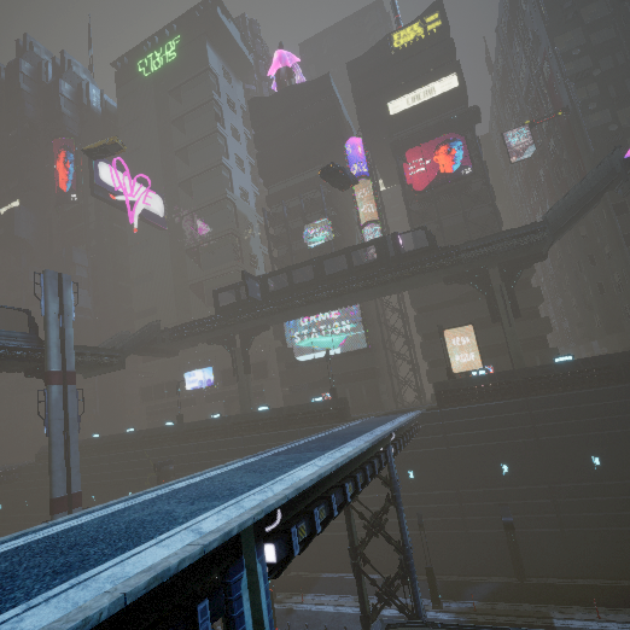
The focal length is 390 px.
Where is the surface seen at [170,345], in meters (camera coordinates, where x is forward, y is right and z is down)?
(44.15, -17.07, 3.66)

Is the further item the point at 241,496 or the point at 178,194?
the point at 178,194

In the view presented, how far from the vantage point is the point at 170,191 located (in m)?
64.8

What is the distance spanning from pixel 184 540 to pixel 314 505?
5.48m

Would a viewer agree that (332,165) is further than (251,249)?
No

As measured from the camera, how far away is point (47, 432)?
25942mm

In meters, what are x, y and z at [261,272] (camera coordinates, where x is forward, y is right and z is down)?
(65.40, -9.32, -7.13)

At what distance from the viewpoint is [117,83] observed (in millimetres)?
74071

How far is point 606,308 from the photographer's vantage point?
132 ft

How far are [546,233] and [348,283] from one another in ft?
50.4

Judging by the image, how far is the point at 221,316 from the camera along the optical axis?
39.8 m

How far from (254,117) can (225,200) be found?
1261 cm

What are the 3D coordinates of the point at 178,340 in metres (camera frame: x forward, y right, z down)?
(42.36, -15.53, 2.97)

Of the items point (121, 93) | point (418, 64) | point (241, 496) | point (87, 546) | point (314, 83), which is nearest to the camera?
point (87, 546)

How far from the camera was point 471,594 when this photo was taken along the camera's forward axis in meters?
23.6

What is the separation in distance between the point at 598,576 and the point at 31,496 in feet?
190

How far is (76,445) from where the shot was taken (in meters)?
27.4

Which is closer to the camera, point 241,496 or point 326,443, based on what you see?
point 241,496

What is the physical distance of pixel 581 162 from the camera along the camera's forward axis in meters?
40.9

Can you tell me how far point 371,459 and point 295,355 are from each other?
102ft

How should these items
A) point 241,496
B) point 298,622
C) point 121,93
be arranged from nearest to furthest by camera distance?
point 241,496
point 298,622
point 121,93

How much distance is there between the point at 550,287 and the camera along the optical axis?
58.3 meters

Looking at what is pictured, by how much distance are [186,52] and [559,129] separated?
60.1m
